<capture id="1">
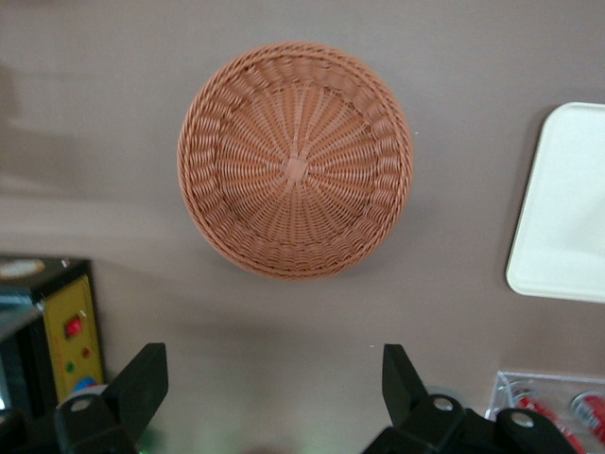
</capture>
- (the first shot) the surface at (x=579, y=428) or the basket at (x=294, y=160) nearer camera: the basket at (x=294, y=160)
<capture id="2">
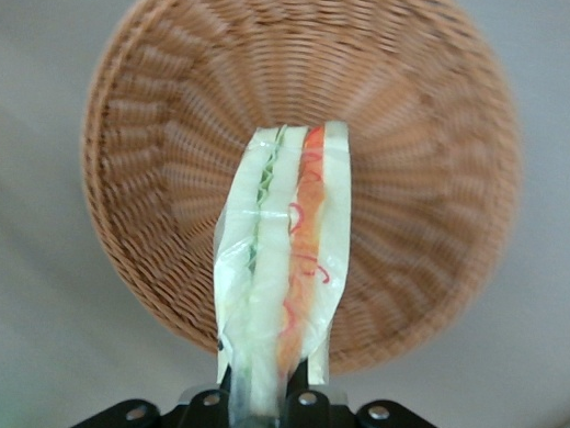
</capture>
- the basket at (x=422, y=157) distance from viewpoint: 300 millimetres
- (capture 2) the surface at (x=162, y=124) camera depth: 331 millimetres
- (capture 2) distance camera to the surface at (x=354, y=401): 382 millimetres
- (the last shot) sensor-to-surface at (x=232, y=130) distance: 324 millimetres
